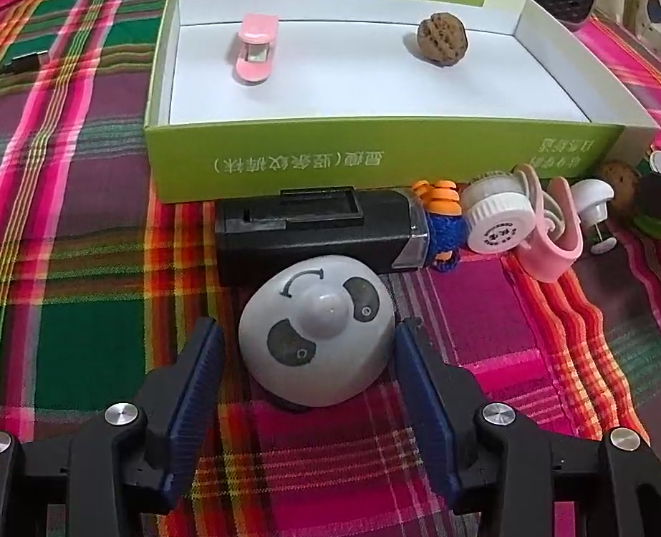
Estimate the distance that separates the surface at [66, 293] and the surface at [42, 429]. (in centimeters) Round it. Don't use digits.
Five centimetres.
What depth would a depth sensor at the camera report for the surface at [603, 337] in centimeters? Round it. Don't use digits.
Fourteen centimetres.
The surface at [603, 337] from the surface at [523, 150], distance in centimeters? Round it. Don't use digits.
Eight centimetres.
The surface at [556, 366] or the surface at [42, 429], farther from camera?
The surface at [556, 366].
Distance of the surface at [66, 293] from the lens in centimeters? Round it. Don't use digits.
Thirteen centimetres.
What's the range from the camera to the surface at [8, 77] in centimeters? Round it. Don't use digits.
Nineteen centimetres.
